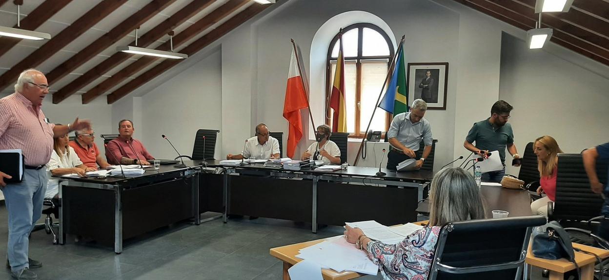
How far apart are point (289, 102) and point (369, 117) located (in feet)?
4.25

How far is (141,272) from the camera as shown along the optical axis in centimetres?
374

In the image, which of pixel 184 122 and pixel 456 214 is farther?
pixel 184 122

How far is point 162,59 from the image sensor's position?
7844 mm

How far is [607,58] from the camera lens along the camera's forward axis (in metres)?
5.18

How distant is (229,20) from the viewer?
750 cm

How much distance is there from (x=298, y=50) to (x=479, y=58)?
2.75 metres

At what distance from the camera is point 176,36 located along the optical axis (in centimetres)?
719

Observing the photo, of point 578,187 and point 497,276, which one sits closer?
point 497,276

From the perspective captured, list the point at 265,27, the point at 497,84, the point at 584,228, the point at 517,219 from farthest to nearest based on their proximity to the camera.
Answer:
the point at 265,27 > the point at 497,84 > the point at 584,228 > the point at 517,219

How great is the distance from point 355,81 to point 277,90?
1.28m

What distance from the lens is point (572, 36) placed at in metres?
5.30

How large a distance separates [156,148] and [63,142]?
398 cm

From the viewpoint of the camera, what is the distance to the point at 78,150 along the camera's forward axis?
4.93m

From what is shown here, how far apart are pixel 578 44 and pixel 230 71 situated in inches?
197

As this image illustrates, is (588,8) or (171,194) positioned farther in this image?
(171,194)

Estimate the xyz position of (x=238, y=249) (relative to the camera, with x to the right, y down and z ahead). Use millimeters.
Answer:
(-635, 1048, 4426)

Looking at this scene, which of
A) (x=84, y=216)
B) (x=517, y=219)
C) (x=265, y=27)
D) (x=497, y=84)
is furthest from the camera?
(x=265, y=27)

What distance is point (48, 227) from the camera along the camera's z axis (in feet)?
15.1

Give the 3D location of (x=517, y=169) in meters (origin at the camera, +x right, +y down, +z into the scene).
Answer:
(2.94, 0.40, 6.37)

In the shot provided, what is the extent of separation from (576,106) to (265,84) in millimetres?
4550

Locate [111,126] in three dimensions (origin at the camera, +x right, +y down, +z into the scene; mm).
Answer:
(-3592, -250, 8594)

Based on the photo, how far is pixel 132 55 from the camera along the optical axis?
282 inches
